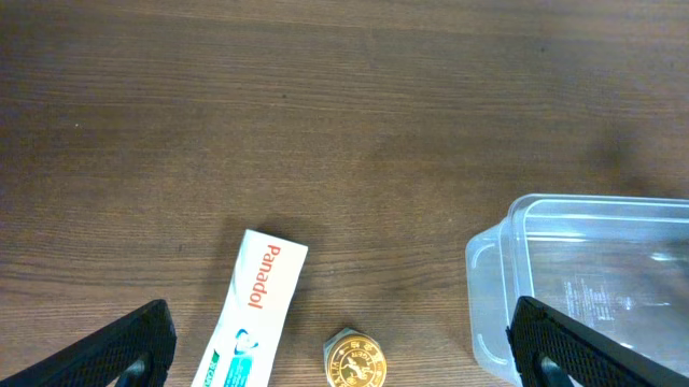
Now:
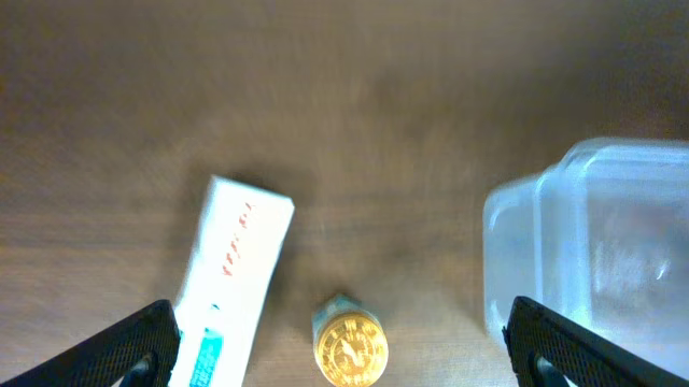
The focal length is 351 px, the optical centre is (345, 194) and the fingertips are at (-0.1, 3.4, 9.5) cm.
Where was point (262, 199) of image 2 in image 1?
[283, 243]
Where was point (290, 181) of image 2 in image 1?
[305, 231]
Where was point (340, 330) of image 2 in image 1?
[346, 348]
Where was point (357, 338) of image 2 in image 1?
[360, 354]
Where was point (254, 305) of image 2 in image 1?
[275, 330]
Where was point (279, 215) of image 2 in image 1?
[295, 254]
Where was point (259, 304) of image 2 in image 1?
[280, 329]
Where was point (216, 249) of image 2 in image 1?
[245, 284]
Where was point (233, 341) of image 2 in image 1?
[258, 362]
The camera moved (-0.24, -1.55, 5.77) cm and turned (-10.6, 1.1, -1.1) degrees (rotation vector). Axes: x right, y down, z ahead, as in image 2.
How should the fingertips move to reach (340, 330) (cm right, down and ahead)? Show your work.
In image 1: (346, 348)
Lens distortion: small
Corrected for the turn = (346, 348) rotated by (10.6, -1.1, 1.1) degrees = (337, 276)
Disparity in y = 276 - 330 = -54 px
Pixels from centre = 276 - 194 = 82 px
Depth = (focal length * move down - pixels from centre * move ahead) / disparity = (351 * (-1.55) - 82 * 5.77) / (-54) = (-544.05 - 473.14) / (-54) = -1017.19 / (-54) = 18.8 cm
Right of the camera = (x - centre x) * depth / focal length = (340 - 345) * 18.8 / 351 = -0.3 cm
Down from the camera = (y - centre y) * depth / focal length = (330 - 194) * 18.8 / 351 = 7.3 cm
From the fingertips = (right, down, depth) - fingertips = (-0.3, 7.3, 18.8) - (-0.1, 3.4, 9.5) = (-0.2, 3.9, 9.3) cm
Between the fingers? no
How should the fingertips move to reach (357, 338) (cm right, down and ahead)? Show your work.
In image 1: (360, 354)
Lens distortion: small
Corrected for the turn = (360, 354) rotated by (10.6, -1.1, 1.1) degrees = (350, 281)
Disparity in y = 281 - 338 = -57 px
Pixels from centre = 281 - 194 = 87 px
Depth = (focal length * move down - pixels from centre * move ahead) / disparity = (351 * (-1.55) - 87 * 5.77) / (-57) = (-544.05 - 501.99) / (-57) = -1046.04 / (-57) = 18.4 cm
Right of the camera = (x - centre x) * depth / focal length = (357 - 345) * 18.4 / 351 = 0.6 cm
Down from the camera = (y - centre y) * depth / focal length = (338 - 194) * 18.4 / 351 = 7.5 cm
From the fingertips = (right, down, depth) - fingertips = (0.6, 7.5, 18.4) - (-0.1, 3.4, 9.5) = (0.7, 4.1, 8.9) cm
Between the fingers? no
